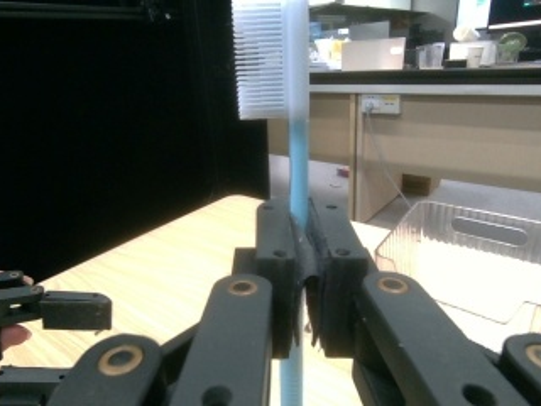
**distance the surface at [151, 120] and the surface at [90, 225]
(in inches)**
17.6 in

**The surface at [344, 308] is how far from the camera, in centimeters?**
8.2 cm

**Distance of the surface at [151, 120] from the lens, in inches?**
54.7 in

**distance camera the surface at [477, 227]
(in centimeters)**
29.6 cm

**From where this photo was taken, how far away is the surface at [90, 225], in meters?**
1.298 m

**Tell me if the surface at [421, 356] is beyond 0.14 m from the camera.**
no

